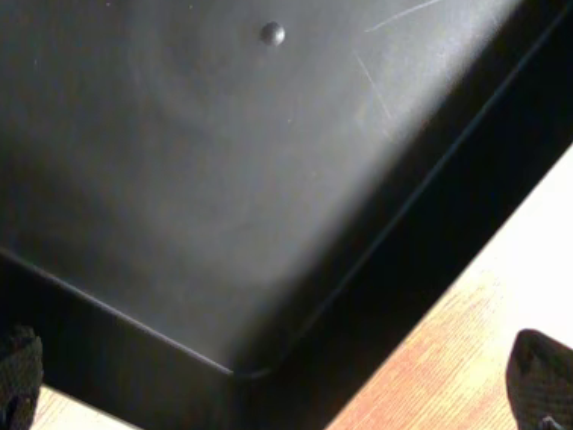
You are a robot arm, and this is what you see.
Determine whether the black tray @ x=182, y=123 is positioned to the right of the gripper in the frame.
no
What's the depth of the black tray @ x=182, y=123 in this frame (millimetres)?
180 mm
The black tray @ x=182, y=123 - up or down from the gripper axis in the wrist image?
up
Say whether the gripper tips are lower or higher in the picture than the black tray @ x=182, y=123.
lower
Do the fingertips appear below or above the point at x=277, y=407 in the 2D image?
above
